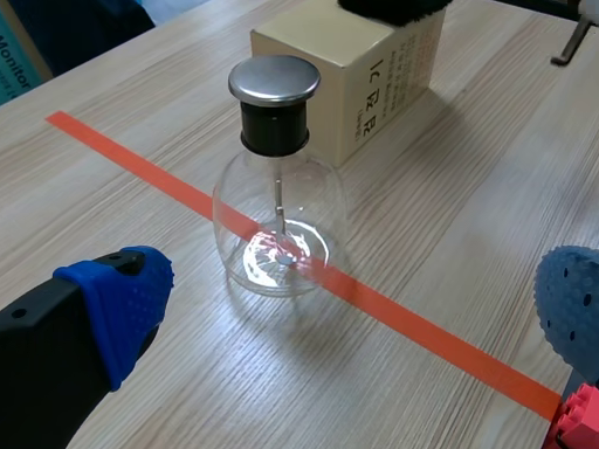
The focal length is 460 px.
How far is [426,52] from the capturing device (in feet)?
1.510

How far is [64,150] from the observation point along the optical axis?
452 mm

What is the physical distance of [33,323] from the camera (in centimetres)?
7.3

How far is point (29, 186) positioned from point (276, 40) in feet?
0.830

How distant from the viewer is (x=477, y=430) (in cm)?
26.7

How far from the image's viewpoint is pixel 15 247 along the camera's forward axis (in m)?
0.373

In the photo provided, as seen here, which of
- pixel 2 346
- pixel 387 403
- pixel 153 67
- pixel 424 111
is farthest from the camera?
pixel 153 67

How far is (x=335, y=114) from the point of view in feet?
1.269

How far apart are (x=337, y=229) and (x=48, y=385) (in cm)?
24.9

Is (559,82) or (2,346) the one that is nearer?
(2,346)

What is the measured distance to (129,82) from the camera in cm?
52.7

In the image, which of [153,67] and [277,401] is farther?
[153,67]

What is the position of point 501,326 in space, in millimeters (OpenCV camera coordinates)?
(141, 72, 312)

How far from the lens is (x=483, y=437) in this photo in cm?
26.4

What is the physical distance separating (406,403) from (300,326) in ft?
0.286

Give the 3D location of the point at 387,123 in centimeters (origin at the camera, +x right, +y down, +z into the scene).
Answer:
(9.0, -10.2, 46.8)

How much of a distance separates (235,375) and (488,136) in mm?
333

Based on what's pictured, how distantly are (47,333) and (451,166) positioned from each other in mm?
399

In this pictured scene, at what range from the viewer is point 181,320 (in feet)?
1.063

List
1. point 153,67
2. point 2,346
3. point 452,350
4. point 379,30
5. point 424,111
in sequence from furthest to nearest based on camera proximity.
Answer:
point 153,67 → point 424,111 → point 379,30 → point 452,350 → point 2,346

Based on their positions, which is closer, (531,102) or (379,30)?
(379,30)

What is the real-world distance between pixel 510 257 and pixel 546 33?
38.8 centimetres

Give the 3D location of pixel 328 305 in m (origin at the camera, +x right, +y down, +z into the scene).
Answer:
(0.021, 0.059, 0.328)
